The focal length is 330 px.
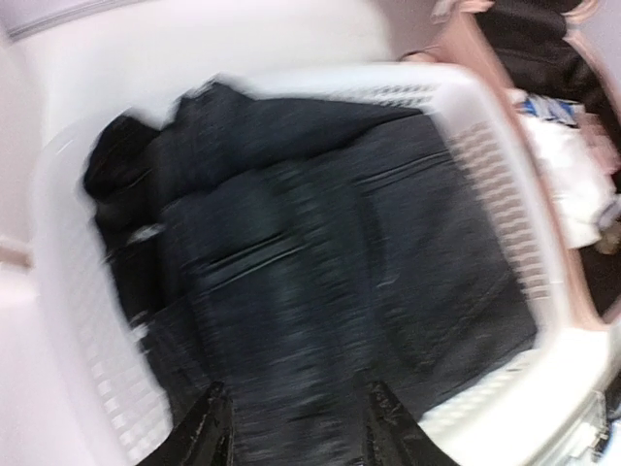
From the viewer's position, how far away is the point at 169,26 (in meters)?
0.301

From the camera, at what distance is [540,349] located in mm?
210

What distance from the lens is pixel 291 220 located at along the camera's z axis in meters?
0.190

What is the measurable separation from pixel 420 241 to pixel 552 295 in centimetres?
13.9

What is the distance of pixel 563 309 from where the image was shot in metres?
0.215

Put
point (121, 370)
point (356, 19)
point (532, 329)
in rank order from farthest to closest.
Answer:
point (356, 19), point (532, 329), point (121, 370)

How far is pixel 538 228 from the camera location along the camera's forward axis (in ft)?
0.744

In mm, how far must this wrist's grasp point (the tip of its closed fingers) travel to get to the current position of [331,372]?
88

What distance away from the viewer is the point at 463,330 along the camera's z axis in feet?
0.637

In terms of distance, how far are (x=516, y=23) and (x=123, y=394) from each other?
0.568 metres

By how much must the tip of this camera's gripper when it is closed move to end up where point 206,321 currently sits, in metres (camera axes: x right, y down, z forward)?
(-0.052, -0.001, 0.079)

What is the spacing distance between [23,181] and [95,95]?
0.361 ft

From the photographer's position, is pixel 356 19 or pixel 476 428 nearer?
pixel 476 428

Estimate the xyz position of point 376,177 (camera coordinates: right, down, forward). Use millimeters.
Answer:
(49, -33, 213)

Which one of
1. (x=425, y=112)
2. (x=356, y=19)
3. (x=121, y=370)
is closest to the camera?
(x=121, y=370)

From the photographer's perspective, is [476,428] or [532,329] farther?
[532,329]

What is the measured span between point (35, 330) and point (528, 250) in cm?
42.3

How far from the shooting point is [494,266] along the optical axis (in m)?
0.215

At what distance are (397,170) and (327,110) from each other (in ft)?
0.205

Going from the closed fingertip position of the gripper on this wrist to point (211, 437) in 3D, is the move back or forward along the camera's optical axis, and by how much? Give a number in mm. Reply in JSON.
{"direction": "back", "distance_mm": 23}

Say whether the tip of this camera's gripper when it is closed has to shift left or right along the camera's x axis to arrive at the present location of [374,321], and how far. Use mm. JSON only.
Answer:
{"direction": "right", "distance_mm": 44}

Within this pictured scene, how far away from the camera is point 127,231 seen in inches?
7.55

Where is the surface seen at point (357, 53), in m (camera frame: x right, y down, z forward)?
(0.065, -0.206, 0.353)

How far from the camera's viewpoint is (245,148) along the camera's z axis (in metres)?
0.186

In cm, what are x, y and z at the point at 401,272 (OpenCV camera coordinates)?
(6.3, 2.8, 20.6)

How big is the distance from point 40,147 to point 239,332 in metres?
0.259

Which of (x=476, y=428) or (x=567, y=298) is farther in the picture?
(x=567, y=298)
